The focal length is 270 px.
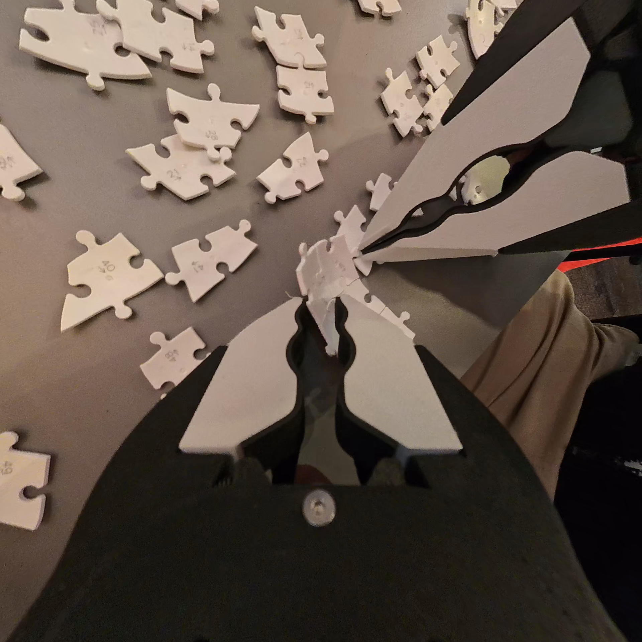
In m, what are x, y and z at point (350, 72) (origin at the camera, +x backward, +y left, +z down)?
(-0.159, -0.018, -0.147)

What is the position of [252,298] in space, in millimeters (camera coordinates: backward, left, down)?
(-136, 35, -12)

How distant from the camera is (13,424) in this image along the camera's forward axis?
0.328 feet

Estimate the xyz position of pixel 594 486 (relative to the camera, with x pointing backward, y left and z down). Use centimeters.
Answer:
(-22.4, -22.7, 13.7)

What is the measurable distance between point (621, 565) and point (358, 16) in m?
0.404

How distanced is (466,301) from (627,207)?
10.5cm

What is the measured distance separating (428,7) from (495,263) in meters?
0.182

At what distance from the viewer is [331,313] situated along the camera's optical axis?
0.479 feet

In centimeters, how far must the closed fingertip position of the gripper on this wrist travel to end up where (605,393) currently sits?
32.7

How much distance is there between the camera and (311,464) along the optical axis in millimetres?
148

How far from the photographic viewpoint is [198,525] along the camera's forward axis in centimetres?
4.7

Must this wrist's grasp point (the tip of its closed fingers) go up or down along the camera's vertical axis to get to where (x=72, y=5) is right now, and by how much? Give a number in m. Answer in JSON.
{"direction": "up", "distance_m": 0.113}

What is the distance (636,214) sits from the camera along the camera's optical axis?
0.096 metres

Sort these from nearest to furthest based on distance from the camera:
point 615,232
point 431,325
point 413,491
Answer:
point 413,491
point 615,232
point 431,325

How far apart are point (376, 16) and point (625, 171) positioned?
6.72 inches

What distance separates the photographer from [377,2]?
0.541 feet

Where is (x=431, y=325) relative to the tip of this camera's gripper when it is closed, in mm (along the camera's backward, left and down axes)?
(-41, -75, 13)

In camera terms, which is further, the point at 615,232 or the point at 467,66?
the point at 467,66

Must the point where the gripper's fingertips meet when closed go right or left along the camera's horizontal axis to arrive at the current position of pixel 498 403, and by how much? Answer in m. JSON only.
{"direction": "right", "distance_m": 0.196}

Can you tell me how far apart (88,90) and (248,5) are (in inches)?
3.56

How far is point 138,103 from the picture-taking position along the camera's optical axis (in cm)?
11.6

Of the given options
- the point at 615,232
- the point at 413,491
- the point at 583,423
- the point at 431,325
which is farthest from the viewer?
the point at 583,423

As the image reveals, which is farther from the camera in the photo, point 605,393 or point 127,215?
point 605,393

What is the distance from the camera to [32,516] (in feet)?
0.327

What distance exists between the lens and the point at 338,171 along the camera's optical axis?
0.156m

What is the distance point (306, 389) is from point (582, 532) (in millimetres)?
265

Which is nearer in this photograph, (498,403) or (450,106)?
(450,106)
